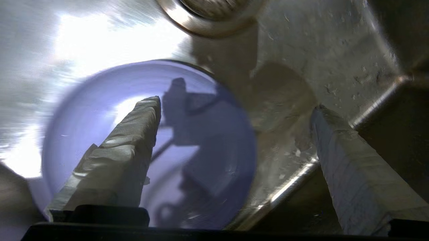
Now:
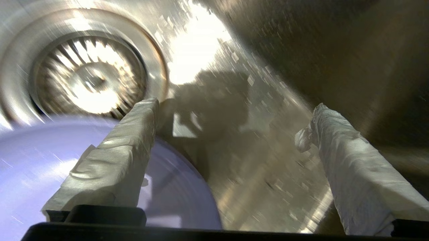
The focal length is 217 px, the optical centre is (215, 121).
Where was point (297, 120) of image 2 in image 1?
[362, 38]
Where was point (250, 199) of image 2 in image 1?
[307, 96]
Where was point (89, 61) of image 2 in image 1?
out of view
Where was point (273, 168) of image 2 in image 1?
[331, 75]
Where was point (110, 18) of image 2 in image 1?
out of view
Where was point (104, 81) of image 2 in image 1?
out of view
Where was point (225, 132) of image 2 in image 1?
[301, 36]
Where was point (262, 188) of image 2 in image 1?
[318, 90]
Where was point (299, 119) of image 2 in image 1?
[364, 37]
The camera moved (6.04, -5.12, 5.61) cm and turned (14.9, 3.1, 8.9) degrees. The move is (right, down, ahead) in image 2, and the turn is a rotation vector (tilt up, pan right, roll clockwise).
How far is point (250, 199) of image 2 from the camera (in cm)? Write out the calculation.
In image 1: (307, 96)
Lens distortion: small
Without the rotation = (307, 96) rotated by (-14.9, -3.1, -8.9) degrees = (293, 140)
Shift in y = 140 - 199 = -59 px
Pixels from centre = 140 - 121 = 19 px
Depth = (focal length * move down - pixels from centre * move ahead) / shift = (217 * (-5.12) - 19 * 5.61) / (-59) = (-1111.04 - 106.59) / (-59) = -1217.63 / (-59) = 20.6 cm
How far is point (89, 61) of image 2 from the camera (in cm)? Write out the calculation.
In image 1: out of view, so can't triangulate
Depth by eye ≈ 17.2 cm
